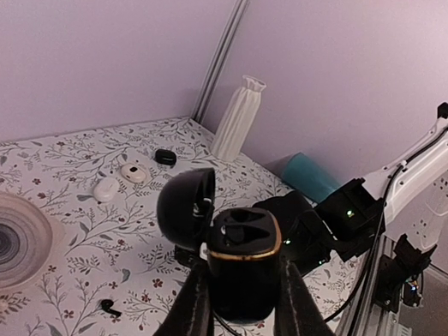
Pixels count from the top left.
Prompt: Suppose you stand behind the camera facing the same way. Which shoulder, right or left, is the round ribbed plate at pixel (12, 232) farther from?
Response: right

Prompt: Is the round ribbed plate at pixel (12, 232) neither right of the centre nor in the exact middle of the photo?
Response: yes

